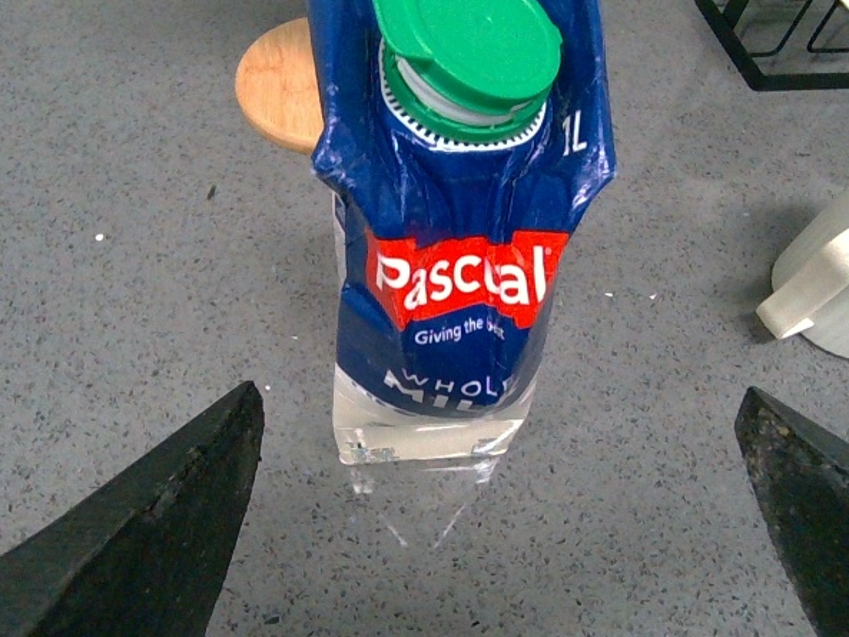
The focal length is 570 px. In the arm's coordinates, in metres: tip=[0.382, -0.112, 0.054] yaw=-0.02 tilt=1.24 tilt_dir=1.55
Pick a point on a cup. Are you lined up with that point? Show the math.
Cup: pixel (836, 278)
Where the gripper would land, going straight down: (449, 612)
Offset right in the picture ~ 0.157 m
Offset up in the picture ~ 0.111 m
Picture right, in the arm's axes = (cos(yaw), sin(yaw)) = (cos(-0.02), sin(-0.02)) = (1.000, -0.020)
Picture up, in the arm's axes = (-sin(yaw), cos(yaw)) = (0.020, 1.000)
Move = offset right * picture right + offset up * picture up = 0.157 * (1.000, -0.020) + 0.111 * (0.020, 1.000) = (0.159, 0.108) m
Goal = tip + move = (0.382, -0.112) + (0.159, 0.108) = (0.541, -0.004) m
Length of the move = sqrt(0.159**2 + 0.108**2) = 0.192 m
Lined up (within 0.02 m)? 0.192 >= 0.02, so no
